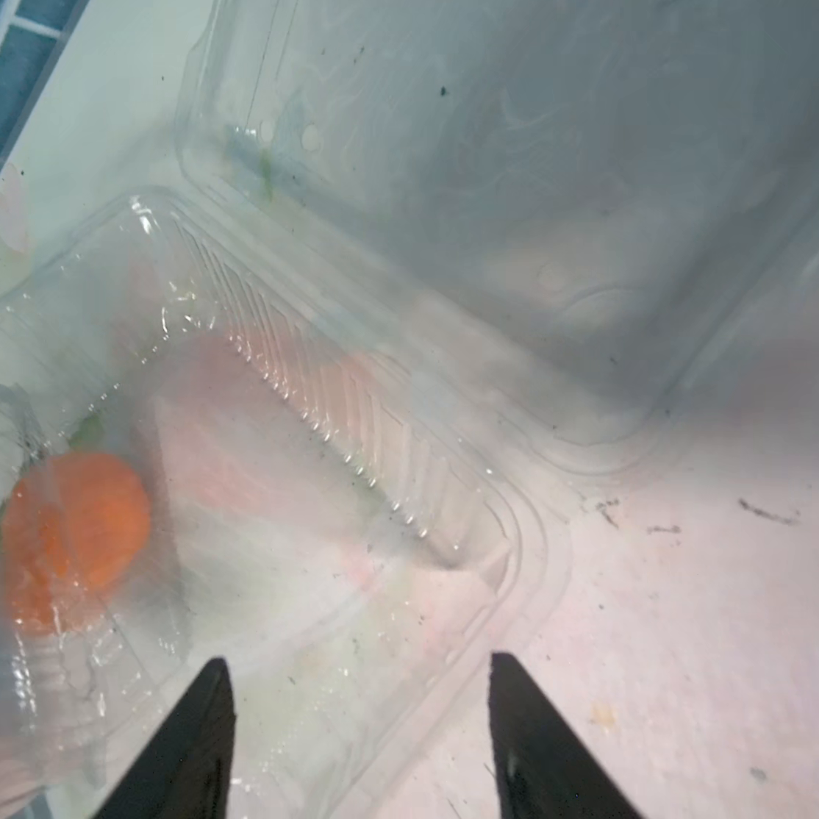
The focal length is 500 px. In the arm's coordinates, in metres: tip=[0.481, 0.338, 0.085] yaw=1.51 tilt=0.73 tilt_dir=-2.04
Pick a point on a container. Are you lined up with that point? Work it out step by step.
Container: pixel (529, 159)
Where the gripper would land if lowered vertically: (498, 540)
Gap right in the image ≈ 0.002 m
Gap up in the image ≈ 0.098 m
Image right, in the arm's axes = (cos(yaw), sin(yaw)) = (cos(1.51), sin(1.51)) = (0.061, 0.998)
Image up, in the arm's axes = (-sin(yaw), cos(yaw)) = (-0.998, 0.061)
Move = gap right × image right + gap up × image up = 0.002 × (0.061, 0.998) + 0.098 × (-0.998, 0.061) = (-0.098, 0.008) m
Target = tip + move = (0.481, 0.338) + (-0.098, 0.008) = (0.383, 0.346) m
Length of the move = √((-0.098)² + 0.008²) = 0.098 m
Lined up (within 0.02 m)? 0.098 ≥ 0.02, so no
